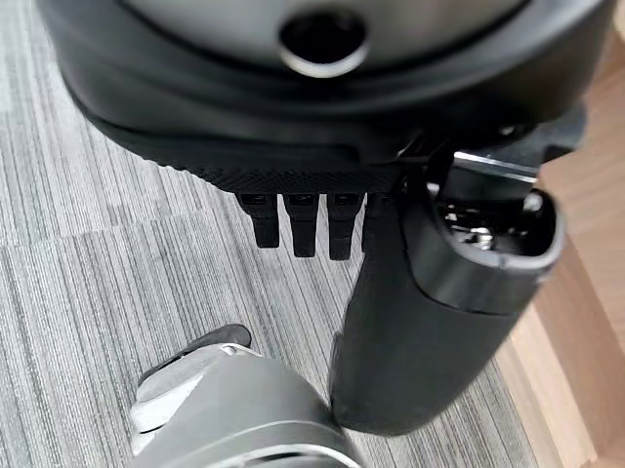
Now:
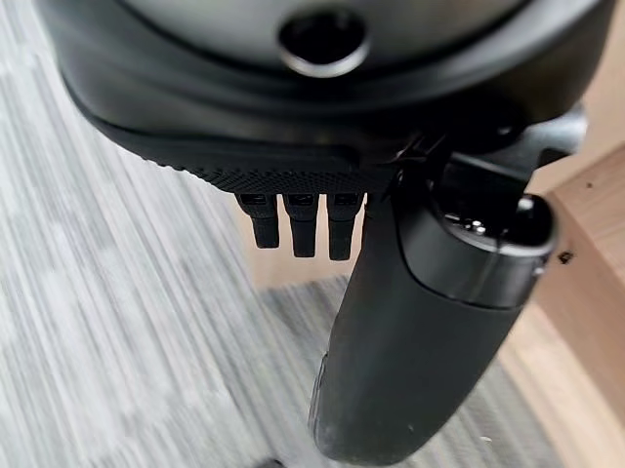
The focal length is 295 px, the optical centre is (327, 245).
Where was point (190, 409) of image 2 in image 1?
[175, 214]
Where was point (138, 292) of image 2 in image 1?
hidden
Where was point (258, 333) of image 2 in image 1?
hidden
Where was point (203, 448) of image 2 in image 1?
[182, 249]
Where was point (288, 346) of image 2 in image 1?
hidden
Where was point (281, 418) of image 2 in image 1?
hidden
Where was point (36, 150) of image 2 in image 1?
out of view
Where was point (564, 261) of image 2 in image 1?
hidden
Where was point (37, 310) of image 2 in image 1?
[30, 91]
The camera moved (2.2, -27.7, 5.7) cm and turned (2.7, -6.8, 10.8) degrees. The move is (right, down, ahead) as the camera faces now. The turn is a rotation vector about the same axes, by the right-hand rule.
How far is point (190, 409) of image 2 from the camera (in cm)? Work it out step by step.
Same point in image 1: (175, 214)
Lens distortion: small
Corrected for the turn = (175, 214) rotated by (-2.7, 6.8, -10.8) degrees = (215, 253)
Shift in y = 253 − 409 = -156 px
Pixels from centre = 253 − 245 = 8 px
Depth = (focal length × move down − pixels from centre × move ahead) ÷ shift = (295 × (-27.7) − 8 × 5.7) ÷ (-156) = (-8171.5 − 45.6) ÷ (-156) = -8217.1 ÷ (-156) = 52.7 cm
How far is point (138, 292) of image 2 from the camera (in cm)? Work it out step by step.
Same point in image 1: hidden, so can't triangulate
Estimated depth ≈ 57.9 cm
